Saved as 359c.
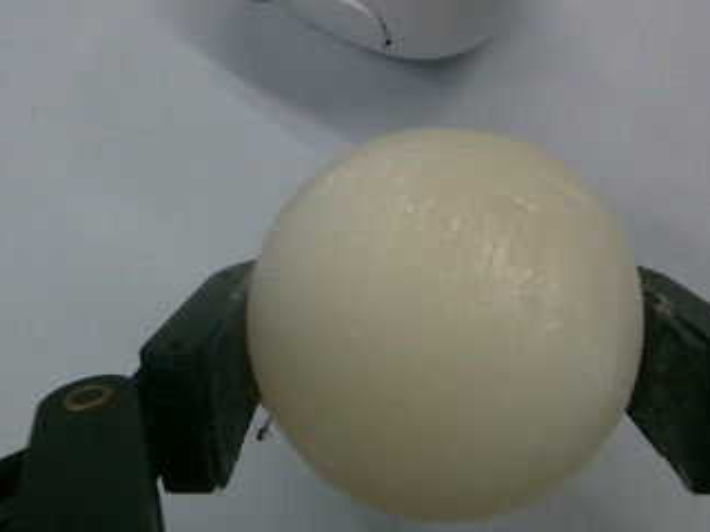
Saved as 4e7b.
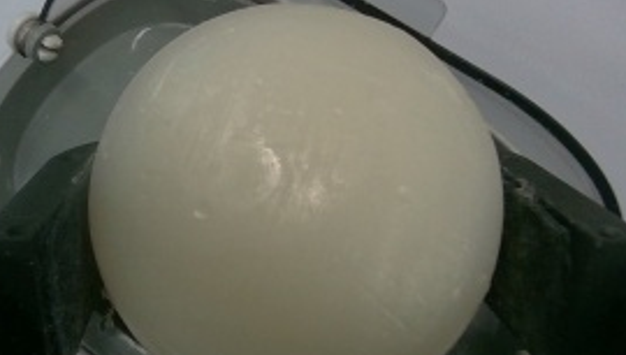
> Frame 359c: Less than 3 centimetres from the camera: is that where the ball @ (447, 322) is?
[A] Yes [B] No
[B]
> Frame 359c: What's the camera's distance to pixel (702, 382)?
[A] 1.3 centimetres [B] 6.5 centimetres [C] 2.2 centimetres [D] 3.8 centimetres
[B]
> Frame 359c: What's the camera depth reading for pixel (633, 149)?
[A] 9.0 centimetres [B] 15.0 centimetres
[B]
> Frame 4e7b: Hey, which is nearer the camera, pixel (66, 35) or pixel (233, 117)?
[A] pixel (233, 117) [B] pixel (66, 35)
[A]
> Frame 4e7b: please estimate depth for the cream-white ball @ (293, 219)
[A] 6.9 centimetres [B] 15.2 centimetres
[A]
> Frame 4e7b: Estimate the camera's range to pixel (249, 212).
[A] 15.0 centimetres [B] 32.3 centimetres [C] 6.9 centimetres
[C]
